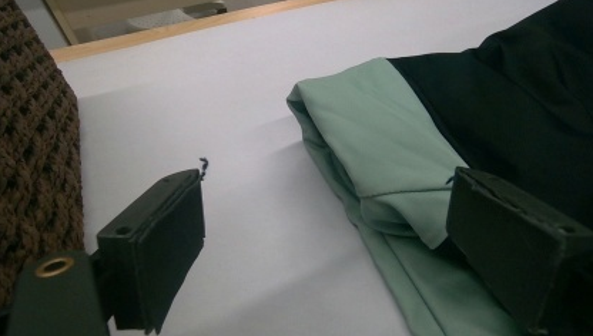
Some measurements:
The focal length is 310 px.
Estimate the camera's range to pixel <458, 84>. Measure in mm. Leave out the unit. 198
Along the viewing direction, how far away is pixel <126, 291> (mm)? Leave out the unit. 65
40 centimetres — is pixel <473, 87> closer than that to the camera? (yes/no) yes
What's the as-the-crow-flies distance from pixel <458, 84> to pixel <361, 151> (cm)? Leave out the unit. 11.3
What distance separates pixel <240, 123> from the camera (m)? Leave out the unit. 0.225
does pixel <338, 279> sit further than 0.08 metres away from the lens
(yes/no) yes
